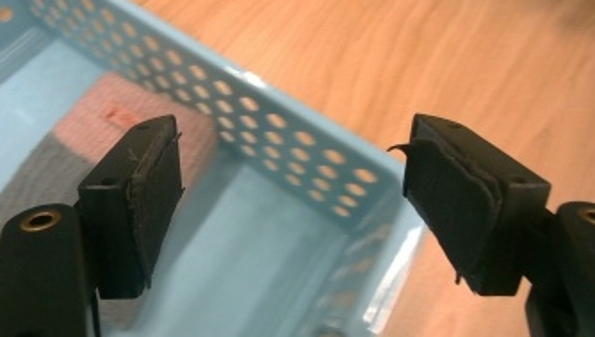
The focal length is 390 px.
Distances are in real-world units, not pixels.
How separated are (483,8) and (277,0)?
16.3cm

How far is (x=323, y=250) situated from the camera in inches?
8.78

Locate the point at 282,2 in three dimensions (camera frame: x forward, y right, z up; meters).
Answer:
(0.293, -0.012, 0.128)

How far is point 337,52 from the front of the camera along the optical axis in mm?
279

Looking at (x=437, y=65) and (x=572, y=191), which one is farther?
(x=437, y=65)

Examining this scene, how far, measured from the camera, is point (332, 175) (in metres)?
0.18

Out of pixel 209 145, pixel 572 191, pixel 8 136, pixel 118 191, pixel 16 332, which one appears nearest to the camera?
pixel 16 332

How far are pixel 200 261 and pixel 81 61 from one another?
163mm

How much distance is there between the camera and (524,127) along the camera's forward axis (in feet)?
0.88

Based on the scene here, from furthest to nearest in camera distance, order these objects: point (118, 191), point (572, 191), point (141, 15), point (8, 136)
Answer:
point (572, 191)
point (8, 136)
point (141, 15)
point (118, 191)

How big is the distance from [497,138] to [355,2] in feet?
0.47

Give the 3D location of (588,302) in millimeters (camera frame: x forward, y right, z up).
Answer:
(56, 39, -18)

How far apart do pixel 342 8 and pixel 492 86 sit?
12.2 centimetres

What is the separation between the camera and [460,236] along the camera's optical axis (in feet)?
0.28

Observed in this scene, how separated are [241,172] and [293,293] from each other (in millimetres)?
76

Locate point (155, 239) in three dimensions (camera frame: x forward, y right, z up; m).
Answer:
(0.081, -0.030, -0.015)

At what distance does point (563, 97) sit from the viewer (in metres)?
0.28

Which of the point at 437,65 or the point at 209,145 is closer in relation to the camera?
the point at 209,145

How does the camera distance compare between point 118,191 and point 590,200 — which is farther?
point 590,200

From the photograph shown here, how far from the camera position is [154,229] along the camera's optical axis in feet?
0.26

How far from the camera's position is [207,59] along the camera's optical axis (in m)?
0.17

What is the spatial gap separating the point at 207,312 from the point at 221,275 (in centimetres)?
2.0

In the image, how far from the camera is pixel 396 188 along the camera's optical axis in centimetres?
15.7
